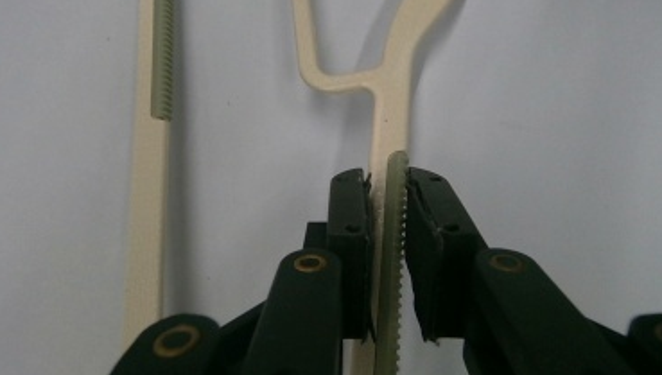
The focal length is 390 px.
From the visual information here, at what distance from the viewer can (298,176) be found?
0.13m

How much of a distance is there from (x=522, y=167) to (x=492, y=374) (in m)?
0.08

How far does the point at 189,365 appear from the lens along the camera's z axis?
53mm

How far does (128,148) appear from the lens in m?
0.14

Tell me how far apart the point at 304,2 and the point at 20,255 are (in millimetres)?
132

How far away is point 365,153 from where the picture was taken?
0.428 feet

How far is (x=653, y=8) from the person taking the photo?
0.434ft

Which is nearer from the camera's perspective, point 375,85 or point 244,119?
point 375,85

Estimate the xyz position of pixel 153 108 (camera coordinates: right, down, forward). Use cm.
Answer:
(-6.2, -2.8, 13.7)

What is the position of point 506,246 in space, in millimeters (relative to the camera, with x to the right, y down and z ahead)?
(55, 19, 121)

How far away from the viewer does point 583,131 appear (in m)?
0.13

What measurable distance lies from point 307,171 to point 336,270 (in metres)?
0.07

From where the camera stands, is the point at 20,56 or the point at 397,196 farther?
the point at 20,56

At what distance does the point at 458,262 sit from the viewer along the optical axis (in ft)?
0.23

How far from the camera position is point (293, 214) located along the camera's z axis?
0.425 feet

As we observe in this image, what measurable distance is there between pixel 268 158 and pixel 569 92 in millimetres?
106

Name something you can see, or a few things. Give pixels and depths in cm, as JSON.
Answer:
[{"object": "ribbed strip", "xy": [395, 201], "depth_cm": 9.4}]

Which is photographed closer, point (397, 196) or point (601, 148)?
point (397, 196)
